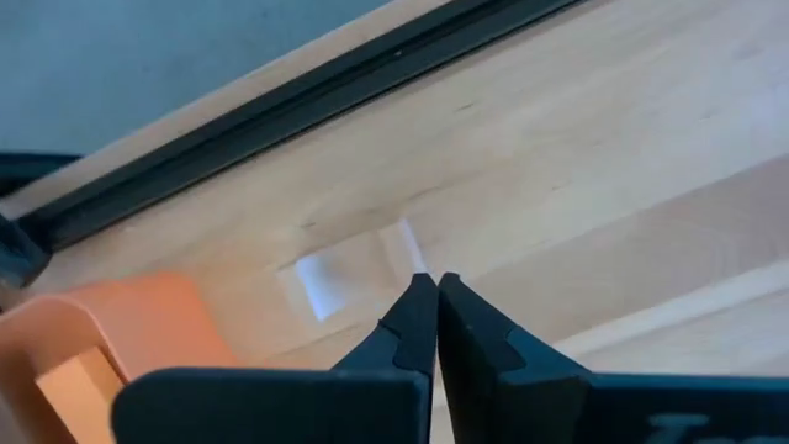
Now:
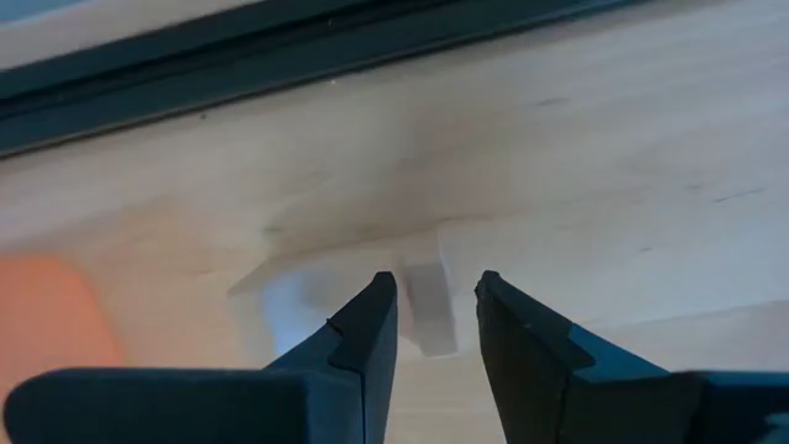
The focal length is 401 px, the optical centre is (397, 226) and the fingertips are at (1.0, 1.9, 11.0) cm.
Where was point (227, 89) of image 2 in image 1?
[269, 139]
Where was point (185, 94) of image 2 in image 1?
[242, 148]
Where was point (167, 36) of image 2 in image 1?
[228, 117]
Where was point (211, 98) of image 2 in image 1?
[257, 147]
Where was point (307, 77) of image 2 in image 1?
[318, 120]
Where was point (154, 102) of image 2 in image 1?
[226, 157]
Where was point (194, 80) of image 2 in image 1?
[247, 139]
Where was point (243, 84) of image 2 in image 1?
[278, 134]
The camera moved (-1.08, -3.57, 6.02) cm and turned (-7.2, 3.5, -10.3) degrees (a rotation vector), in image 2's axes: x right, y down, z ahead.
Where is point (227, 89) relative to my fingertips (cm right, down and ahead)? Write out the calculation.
Match in image 1: (269, 139)
Lens distortion: small
Corrected for the turn = (269, 139) rotated by (7.2, -3.5, 10.3) degrees = (259, 57)
Parallax in x = 259 − 227 = 32 px
Pixels from centre = 259 − 397 = -138 px
Depth = (focal length × move right − pixels from centre × move ahead) ÷ parallax = (401 × (-1.08) − (-138) × 6.02) ÷ 32 = (-433.08 − (-830.76)) ÷ 32 = 397.68 ÷ 32 = 12.4 cm
Right of the camera = (x − centre x) × depth ÷ focal length = (227 − 397) × 12.4 ÷ 401 = -5.3 cm
Down from the camera = (y − centre y) × depth ÷ focal length = (89 − 226) × 12.4 ÷ 401 = -4.2 cm
From the fingertips = (right, down, depth) − fingertips = (-5.3, -4.2, 12.4) − (1.0, 1.9, 11.0) = (-6.3, -6.1, 1.4) cm
Between the fingers? no
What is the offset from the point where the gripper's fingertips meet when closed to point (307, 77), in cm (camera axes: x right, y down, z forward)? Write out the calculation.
Match in image 1: (318, 120)
Lens distortion: small
Corrected for the turn = (318, 120) rotated by (7.2, -3.5, 10.3) degrees = (314, 47)
Parallax in y = 47 − 77 = -30 px
Pixels from centre = 47 − 226 = -179 px
Depth = (focal length × move down − pixels from centre × move ahead) ÷ parallax = (401 × (-3.57) − (-179) × 6.02) ÷ (-30) = (-1431.57 − (-1077.58)) ÷ (-30) = -353.99 ÷ (-30) = 11.8 cm
Right of the camera = (x − centre x) × depth ÷ focal length = (307 − 397) × 11.8 ÷ 401 = -2.6 cm
Down from the camera = (y − centre y) × depth ÷ focal length = (77 − 226) × 11.8 ÷ 401 = -4.4 cm
From the fingertips = (right, down, depth) − fingertips = (-2.6, -4.4, 11.8) − (1.0, 1.9, 11.0) = (-3.6, -6.3, 0.8) cm
Between the fingers? no
